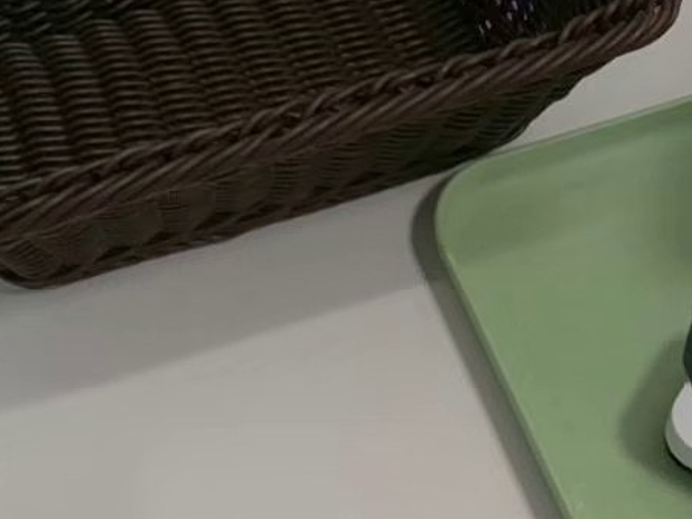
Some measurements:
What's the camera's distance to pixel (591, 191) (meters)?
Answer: About 0.424 meters.
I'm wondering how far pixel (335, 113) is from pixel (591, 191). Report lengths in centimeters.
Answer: About 14.9 centimeters.
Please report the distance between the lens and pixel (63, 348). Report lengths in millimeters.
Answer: About 387 millimeters.
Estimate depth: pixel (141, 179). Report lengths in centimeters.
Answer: About 30.5 centimeters.
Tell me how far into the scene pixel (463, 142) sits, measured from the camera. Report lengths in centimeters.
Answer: About 40.0 centimeters.
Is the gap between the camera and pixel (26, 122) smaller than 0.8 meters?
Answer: Yes.
